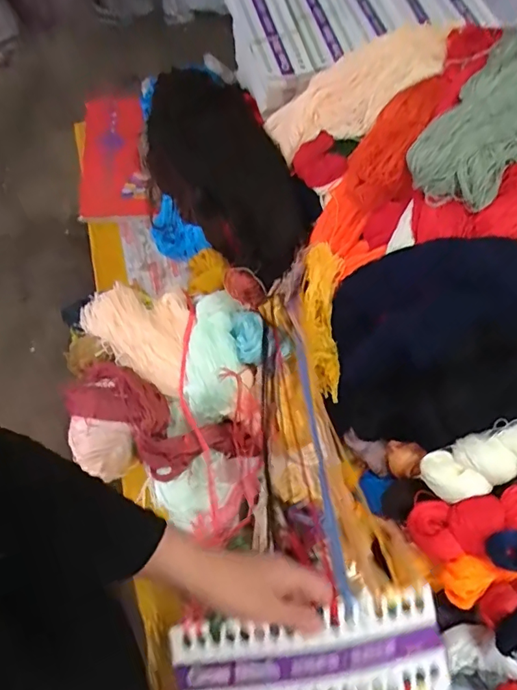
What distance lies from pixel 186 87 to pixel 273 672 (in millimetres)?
1039

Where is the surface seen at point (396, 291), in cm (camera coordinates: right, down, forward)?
(19.1, -7.4, 69.9)

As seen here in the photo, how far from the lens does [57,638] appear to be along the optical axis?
367 millimetres

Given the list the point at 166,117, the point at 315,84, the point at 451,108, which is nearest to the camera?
the point at 451,108

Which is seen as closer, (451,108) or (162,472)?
(451,108)

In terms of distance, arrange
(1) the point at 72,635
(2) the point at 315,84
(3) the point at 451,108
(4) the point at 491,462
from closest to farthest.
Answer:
(1) the point at 72,635, (4) the point at 491,462, (3) the point at 451,108, (2) the point at 315,84

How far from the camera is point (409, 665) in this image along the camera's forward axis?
0.445 m

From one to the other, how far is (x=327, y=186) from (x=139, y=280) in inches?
15.57

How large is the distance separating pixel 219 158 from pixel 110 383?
1.811 feet

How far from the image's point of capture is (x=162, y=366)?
0.781m

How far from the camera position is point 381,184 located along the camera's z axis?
71.9cm

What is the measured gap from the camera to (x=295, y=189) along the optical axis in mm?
863

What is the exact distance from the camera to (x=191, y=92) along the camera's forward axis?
1.064m

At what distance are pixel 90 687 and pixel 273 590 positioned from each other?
0.507 feet

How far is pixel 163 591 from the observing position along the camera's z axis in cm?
71.9

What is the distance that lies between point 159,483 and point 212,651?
356 mm

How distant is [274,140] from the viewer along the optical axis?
906mm

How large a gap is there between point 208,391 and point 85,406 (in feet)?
0.709

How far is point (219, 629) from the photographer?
455 millimetres

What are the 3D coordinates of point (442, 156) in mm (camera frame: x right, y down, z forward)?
(230, -236, 631)

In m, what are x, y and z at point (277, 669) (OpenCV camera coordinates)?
(0.016, 0.283, 0.441)

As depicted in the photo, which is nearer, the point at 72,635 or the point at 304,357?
the point at 72,635

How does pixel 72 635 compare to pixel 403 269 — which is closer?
pixel 72 635
